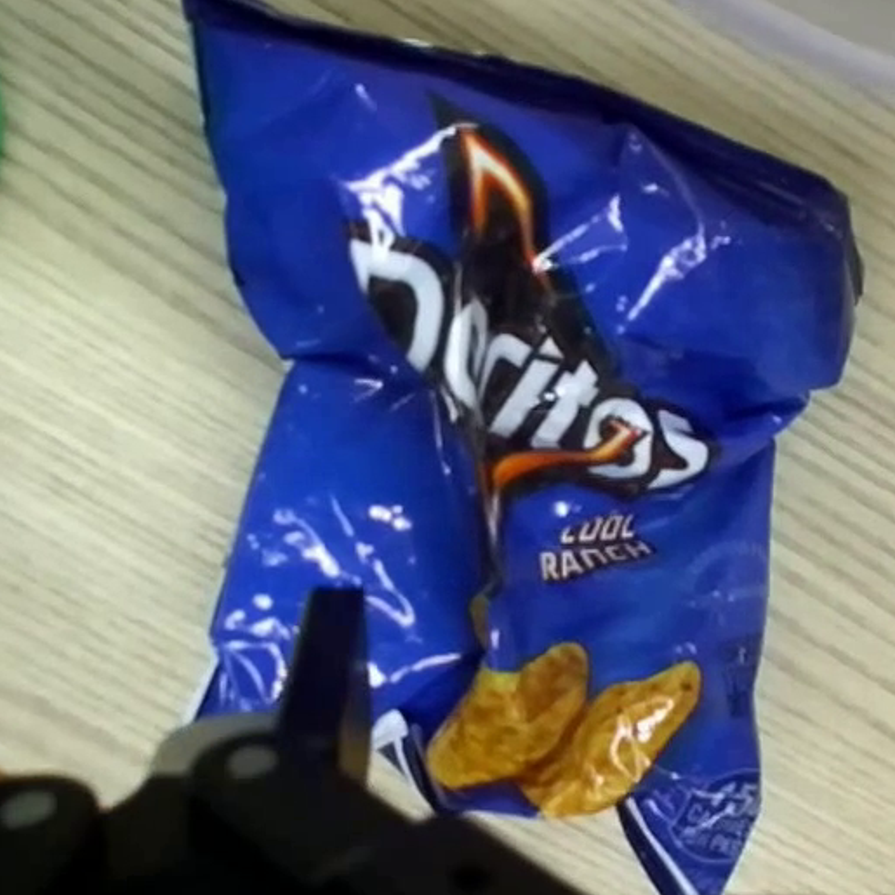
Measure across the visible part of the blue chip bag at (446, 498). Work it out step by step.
True size ≈ 12.2 cm
Endpoints: (395, 763), (530, 69)
Apparent size = sqrt((530 - 395)^2 + (763 - 69)^2) = 707 px
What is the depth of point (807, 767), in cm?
25.6
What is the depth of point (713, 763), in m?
0.208
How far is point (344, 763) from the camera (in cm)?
12.1
